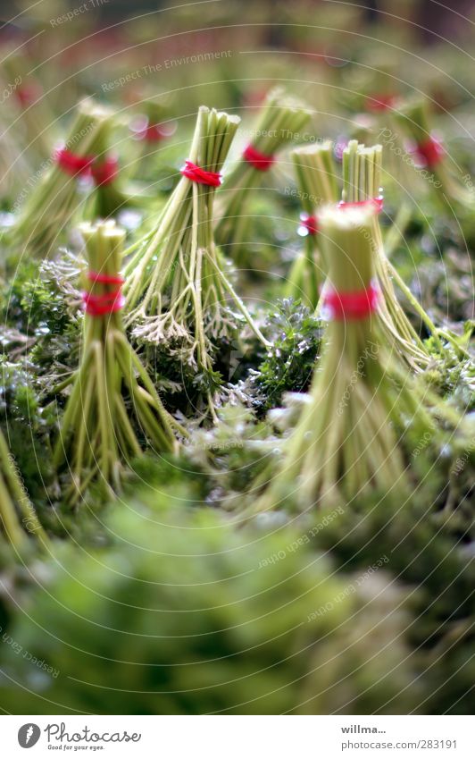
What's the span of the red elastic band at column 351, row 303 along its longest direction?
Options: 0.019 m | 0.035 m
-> 0.019 m
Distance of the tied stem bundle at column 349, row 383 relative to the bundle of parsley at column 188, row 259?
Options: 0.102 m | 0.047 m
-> 0.102 m
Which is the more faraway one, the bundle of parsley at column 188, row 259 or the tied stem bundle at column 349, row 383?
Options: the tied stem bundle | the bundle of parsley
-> the bundle of parsley
